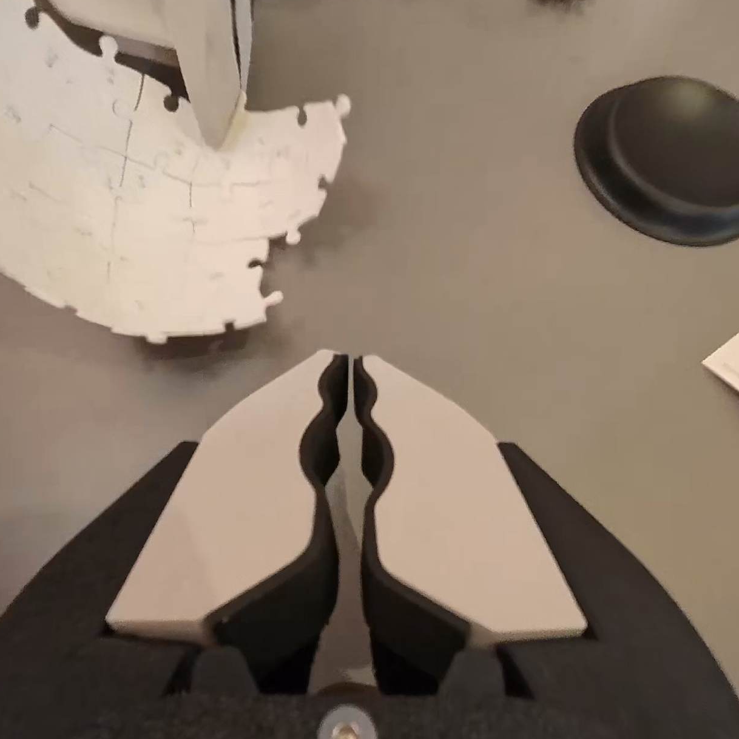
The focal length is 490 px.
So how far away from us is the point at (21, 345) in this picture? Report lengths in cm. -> The point at (21, 345) sits about 17.4 cm away.
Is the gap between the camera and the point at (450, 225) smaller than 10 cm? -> No.
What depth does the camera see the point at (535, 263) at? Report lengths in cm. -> It's about 20.9 cm away.
